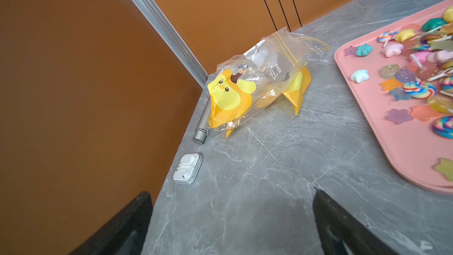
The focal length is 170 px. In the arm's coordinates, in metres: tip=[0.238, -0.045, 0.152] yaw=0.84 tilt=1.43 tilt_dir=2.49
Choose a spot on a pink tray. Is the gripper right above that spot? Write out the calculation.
Pink tray: pixel (373, 113)
Where the gripper would land: below the image
Offset right in the image: about 0.143 m
Offset up in the image: about 0.125 m
Image right, in the arm's axes = (cos(yaw), sin(yaw)) = (cos(0.84), sin(0.84)) = (0.667, 0.745)
Image up, in the arm's axes = (-sin(yaw), cos(yaw)) = (-0.745, 0.667)
Move = offset right * image right + offset up * image up = 0.143 * (0.667, 0.745) + 0.125 * (-0.745, 0.667) = (0.002, 0.190) m
Target = tip + move = (0.238, -0.045) + (0.002, 0.190) = (0.240, 0.145) m
Distance to move = sqrt(0.002^2 + 0.190^2) = 0.190 m
Lined up (within 0.02 m)? 0.190 >= 0.02, so no
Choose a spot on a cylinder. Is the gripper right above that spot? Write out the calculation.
Cylinder: pixel (202, 129)
Where the gripper would land: below the image
Offset right in the image: about -0.148 m
Offset up in the image: about 0.235 m
Image right, in the arm's axes = (cos(yaw), sin(yaw)) = (cos(0.84), sin(0.84)) = (0.667, 0.745)
Image up, in the arm's axes = (-sin(yaw), cos(yaw)) = (-0.745, 0.667)
Move = offset right * image right + offset up * image up = -0.148 * (0.667, 0.745) + 0.235 * (-0.745, 0.667) = (-0.274, 0.046) m
Target = tip + move = (0.238, -0.045) + (-0.274, 0.046) = (-0.036, 0.001) m
Distance to move = sqrt((-0.274)^2 + 0.046^2) = 0.278 m
Lined up (within 0.02 m)? 0.278 >= 0.02, so no
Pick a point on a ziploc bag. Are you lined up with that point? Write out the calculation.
Ziploc bag: pixel (259, 80)
Where the gripper would land: below the image
Offset right in the image: about 0.019 m
Offset up in the image: about 0.226 m
Image right, in the arm's axes = (cos(yaw), sin(yaw)) = (cos(0.84), sin(0.84)) = (0.667, 0.745)
Image up, in the arm's axes = (-sin(yaw), cos(yaw)) = (-0.745, 0.667)
Move = offset right * image right + offset up * image up = 0.019 * (0.667, 0.745) + 0.226 * (-0.745, 0.667) = (-0.156, 0.165) m
Target = tip + move = (0.238, -0.045) + (-0.156, 0.165) = (0.082, 0.120) m
Distance to move = sqrt((-0.156)^2 + 0.165^2) = 0.227 m
Lined up (within 0.02 m)? 0.227 >= 0.02, so no
